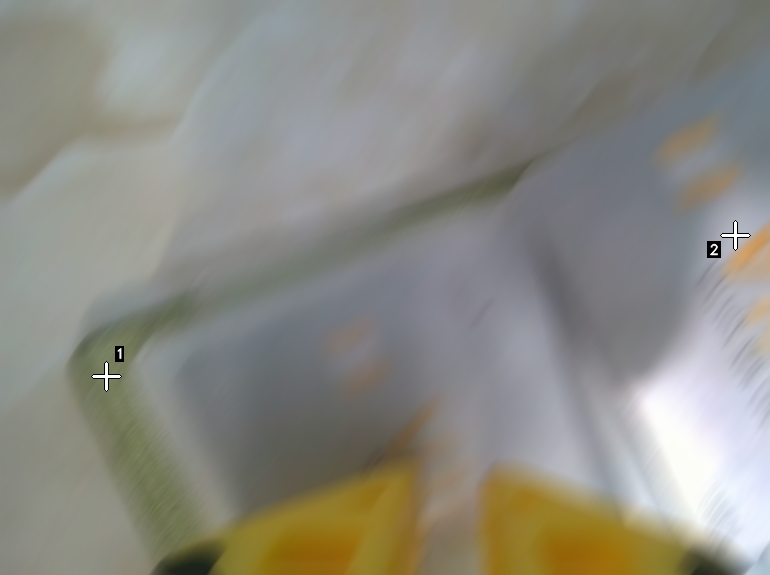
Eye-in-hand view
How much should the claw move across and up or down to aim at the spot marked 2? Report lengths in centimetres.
right 4.9 centimetres and up 4.0 centimetres
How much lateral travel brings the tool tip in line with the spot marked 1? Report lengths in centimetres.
left 5.5 centimetres
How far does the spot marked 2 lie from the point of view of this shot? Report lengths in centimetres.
~9.5 centimetres
